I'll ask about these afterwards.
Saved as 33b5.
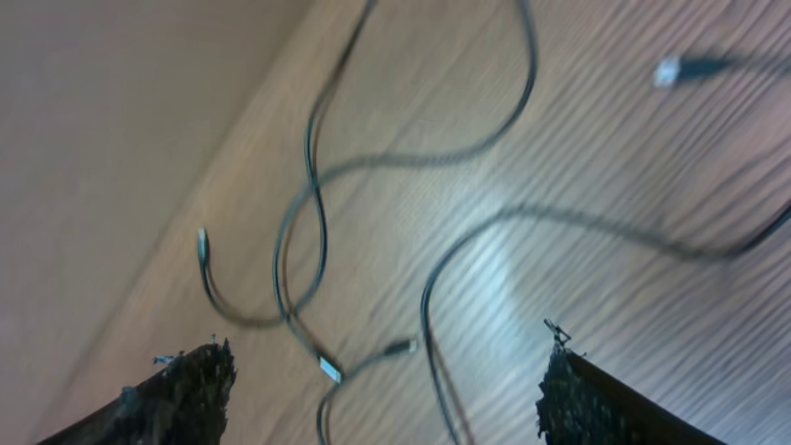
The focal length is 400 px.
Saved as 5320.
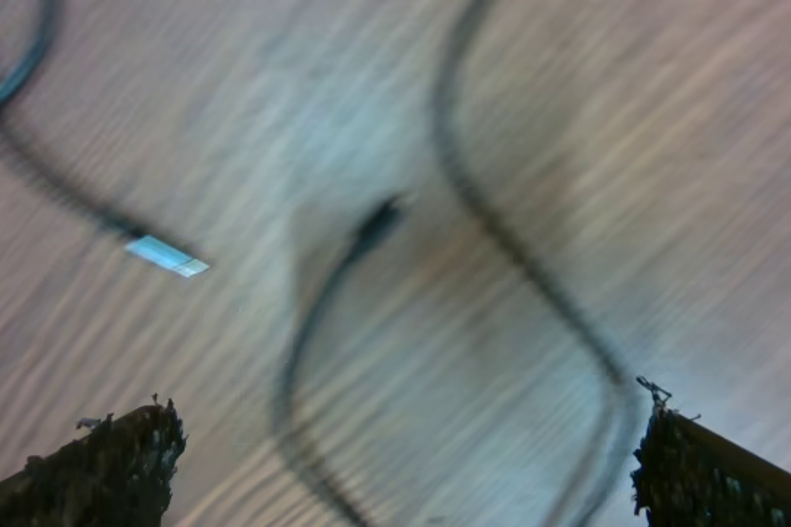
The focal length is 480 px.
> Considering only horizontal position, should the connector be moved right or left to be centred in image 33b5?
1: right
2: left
2
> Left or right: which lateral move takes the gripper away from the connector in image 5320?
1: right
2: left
1
